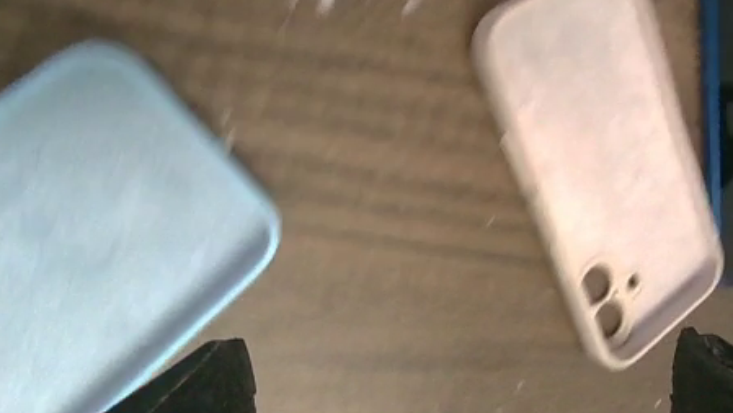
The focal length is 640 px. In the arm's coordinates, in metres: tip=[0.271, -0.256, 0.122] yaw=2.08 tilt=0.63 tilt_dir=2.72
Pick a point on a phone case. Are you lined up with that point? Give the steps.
Phone case: at (98, 226)
Where the gripper would land if it went straight down: (278, 238)
Error right in the image ≈ -0.047 m
Error up in the image ≈ 0.008 m
Image right, in the arm's axes = (cos(yaw), sin(yaw)) = (cos(2.08), sin(2.08)) = (-0.487, 0.873)
Image up, in the arm's axes = (-sin(yaw), cos(yaw)) = (-0.873, -0.487)
Move = error right × image right + error up × image up = -0.047 × (-0.487, 0.873) + 0.008 × (-0.873, -0.487) = (0.016, -0.045) m
Goal = tip + move = (0.271, -0.256) + (0.016, -0.045) = (0.287, -0.301) m
Distance to move = √(0.016² + (-0.045)²) = 0.048 m
Lined up (within 0.02 m)? 0.048 ≥ 0.02, so no
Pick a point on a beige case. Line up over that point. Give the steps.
Beige case: at (570, 56)
Where the gripper would land if it went straight down: (278, 238)
Error right in the image ≈ 0.110 m
Error up in the image ≈ 0.055 m
Image right, in the arm's axes = (cos(yaw), sin(yaw)) = (cos(2.08), sin(2.08)) = (-0.487, 0.873)
Image up, in the arm's axes = (-sin(yaw), cos(yaw)) = (-0.873, -0.487)
Move = error right × image right + error up × image up = 0.110 × (-0.487, 0.873) + 0.055 × (-0.873, -0.487) = (-0.102, 0.069) m
Goal = tip + move = (0.271, -0.256) + (-0.102, 0.069) = (0.169, -0.187) m
Distance to move = √((-0.102)² + 0.069²) = 0.123 m
Already lined up (within 0.02 m)? 0.123 ≥ 0.02, so no
